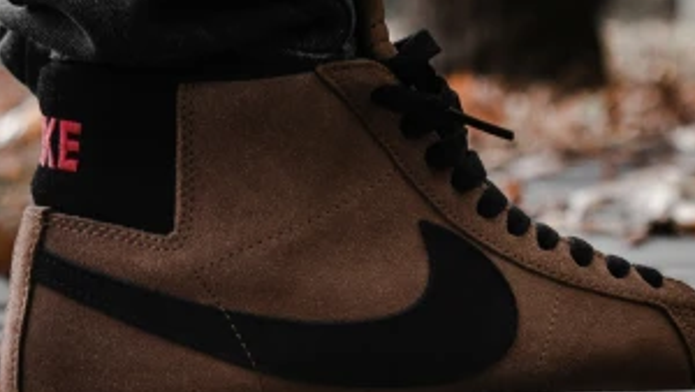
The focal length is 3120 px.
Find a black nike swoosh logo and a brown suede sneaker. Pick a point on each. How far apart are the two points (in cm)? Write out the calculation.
Black nike swoosh logo: pixel (330, 346), depth ≈ 122.7 cm
Brown suede sneaker: pixel (325, 291), depth ≈ 122.6 cm
Difference in the image plane ≈ 2.2 cm
Depth difference = 122.7 - 122.6 = 0.1 cm
Total distance = sqrt(difference in the image plane^2 + depth difference^2) = sqrt(2.2^2 + 0.1^2) = 2.2 cm
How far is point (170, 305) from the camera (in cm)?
122.3
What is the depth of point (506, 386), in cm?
123.8
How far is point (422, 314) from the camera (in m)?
1.231
